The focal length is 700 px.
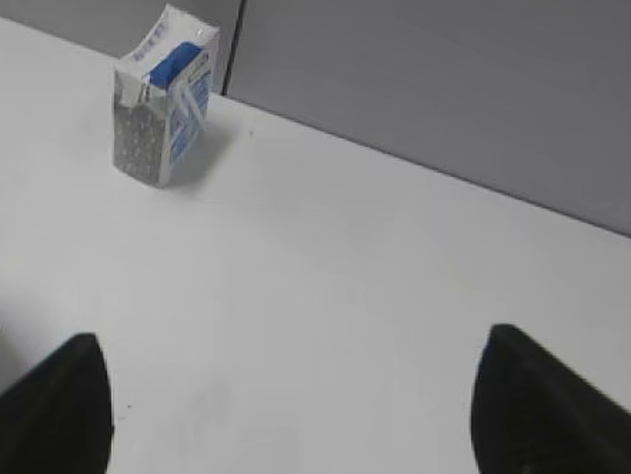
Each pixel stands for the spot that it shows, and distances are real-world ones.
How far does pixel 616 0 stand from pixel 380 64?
14.8 cm

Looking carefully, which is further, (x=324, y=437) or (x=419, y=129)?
(x=419, y=129)

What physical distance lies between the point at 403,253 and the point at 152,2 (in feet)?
0.82

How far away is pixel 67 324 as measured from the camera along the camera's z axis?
0.43 meters

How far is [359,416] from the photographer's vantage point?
44.9 cm

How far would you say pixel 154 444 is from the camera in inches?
16.19

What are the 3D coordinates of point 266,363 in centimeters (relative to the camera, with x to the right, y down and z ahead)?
(-3.2, 8.1, 45.0)

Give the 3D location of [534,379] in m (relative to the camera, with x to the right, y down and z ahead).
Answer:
(0.031, 0.020, 0.099)

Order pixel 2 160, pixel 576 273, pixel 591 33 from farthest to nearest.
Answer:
pixel 576 273
pixel 2 160
pixel 591 33

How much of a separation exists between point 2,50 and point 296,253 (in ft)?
0.86

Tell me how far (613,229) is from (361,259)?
21.5 cm

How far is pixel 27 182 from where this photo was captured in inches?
18.47

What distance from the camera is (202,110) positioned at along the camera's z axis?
0.48 m

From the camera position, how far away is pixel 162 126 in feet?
1.41

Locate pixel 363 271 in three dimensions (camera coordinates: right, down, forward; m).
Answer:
(0.034, 0.025, 0.498)

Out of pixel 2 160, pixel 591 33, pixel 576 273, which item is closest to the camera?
pixel 591 33

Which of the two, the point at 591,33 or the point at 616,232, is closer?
the point at 591,33

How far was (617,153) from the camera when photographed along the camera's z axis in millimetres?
495

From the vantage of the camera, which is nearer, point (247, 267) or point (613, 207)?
point (247, 267)

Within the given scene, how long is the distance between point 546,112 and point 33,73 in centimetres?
36.4

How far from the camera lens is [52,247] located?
1.483ft

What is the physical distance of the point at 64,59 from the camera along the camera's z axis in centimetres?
52.1

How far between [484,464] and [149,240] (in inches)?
14.99
